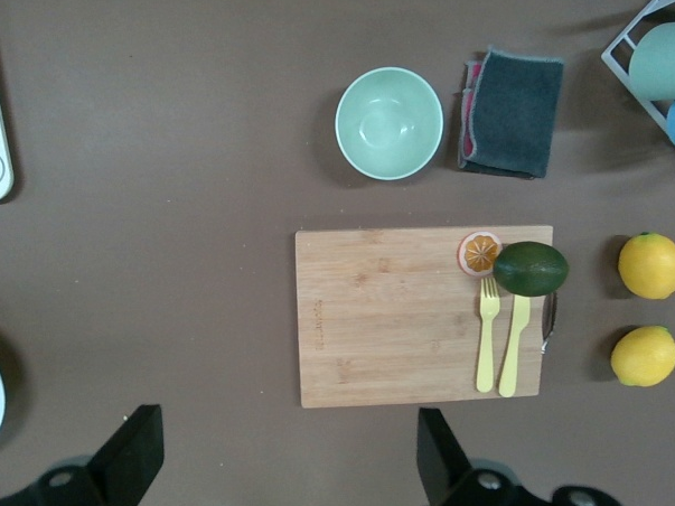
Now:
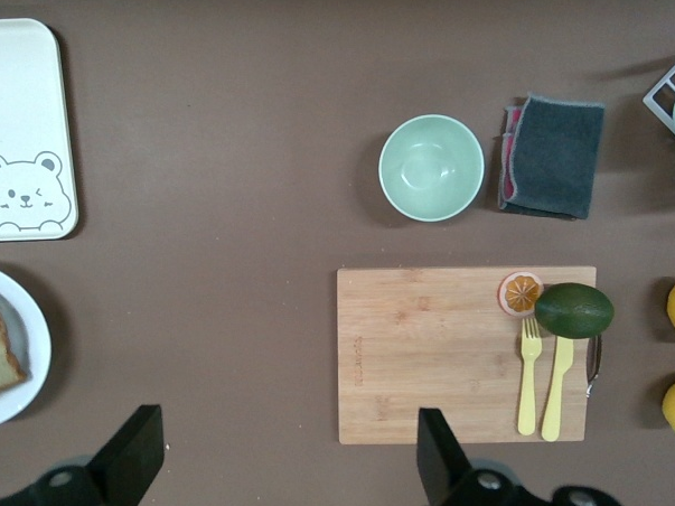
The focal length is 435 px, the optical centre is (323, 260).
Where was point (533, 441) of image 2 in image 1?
[490, 398]
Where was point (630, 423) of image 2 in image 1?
[582, 377]
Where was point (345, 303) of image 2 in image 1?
[304, 267]
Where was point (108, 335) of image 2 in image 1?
[54, 305]
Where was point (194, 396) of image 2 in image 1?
[150, 366]
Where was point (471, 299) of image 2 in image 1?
[431, 260]
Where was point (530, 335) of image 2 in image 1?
[488, 294]
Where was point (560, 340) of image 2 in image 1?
[517, 299]
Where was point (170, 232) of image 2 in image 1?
[117, 195]
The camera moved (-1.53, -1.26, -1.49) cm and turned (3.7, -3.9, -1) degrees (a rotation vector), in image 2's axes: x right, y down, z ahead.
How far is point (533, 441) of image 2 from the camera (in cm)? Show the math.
Match in image 1: (490, 398)
Lens distortion: small
With the camera's turn undone = (490, 398) rotated by (-3.7, 3.9, 1) degrees = (527, 438)
Shift in x = 527 - 533 = -6 px, too small to triangulate
Depth by eye ~ 57.6 cm
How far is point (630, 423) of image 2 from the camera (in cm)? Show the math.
Match in image 1: (582, 377)
Lens distortion: small
With the camera's turn undone = (582, 377) rotated by (-3.7, 3.9, 1) degrees = (627, 419)
Shift in y = 419 - 423 = -4 px, too small to triangulate
Depth by eye ~ 58.5 cm
